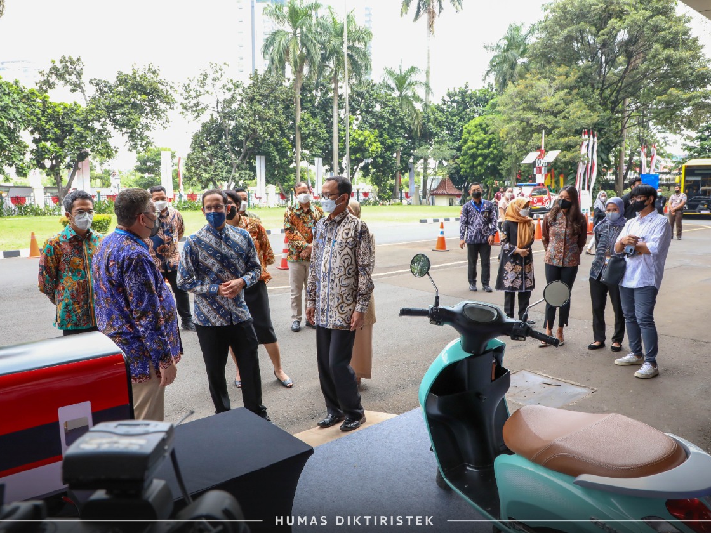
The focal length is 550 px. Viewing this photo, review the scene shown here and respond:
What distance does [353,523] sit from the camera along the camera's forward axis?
2854 millimetres

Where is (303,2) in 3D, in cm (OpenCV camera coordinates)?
(-325, -1637, 3380)

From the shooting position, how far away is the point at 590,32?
2999 centimetres

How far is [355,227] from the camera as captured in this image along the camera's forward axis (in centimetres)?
369

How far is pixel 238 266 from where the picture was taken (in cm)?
378

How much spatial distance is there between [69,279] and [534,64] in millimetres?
34255

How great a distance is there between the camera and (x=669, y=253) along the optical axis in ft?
44.7

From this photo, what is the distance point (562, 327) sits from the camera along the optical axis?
19.8 ft

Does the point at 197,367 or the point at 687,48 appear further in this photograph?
the point at 687,48

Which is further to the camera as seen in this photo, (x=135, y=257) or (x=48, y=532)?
(x=135, y=257)

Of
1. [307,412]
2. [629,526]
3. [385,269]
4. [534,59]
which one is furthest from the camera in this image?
[534,59]

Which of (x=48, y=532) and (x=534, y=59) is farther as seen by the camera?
(x=534, y=59)

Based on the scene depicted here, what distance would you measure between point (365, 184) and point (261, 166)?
38.8 meters

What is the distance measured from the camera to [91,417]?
2112mm

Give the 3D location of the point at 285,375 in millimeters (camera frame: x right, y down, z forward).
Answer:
(-637, 993, 4946)

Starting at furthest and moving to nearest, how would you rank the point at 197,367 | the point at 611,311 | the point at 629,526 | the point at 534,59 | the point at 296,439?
the point at 534,59
the point at 611,311
the point at 197,367
the point at 296,439
the point at 629,526

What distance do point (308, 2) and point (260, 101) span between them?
23.0 feet

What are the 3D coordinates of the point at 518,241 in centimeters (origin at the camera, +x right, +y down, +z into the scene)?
(197, -30, 663)

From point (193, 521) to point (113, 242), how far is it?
207 centimetres

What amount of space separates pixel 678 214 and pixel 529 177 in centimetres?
2879

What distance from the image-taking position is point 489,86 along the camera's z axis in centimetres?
5007

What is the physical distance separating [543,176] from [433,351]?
80.1 ft

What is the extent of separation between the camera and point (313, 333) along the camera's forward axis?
6.58 m
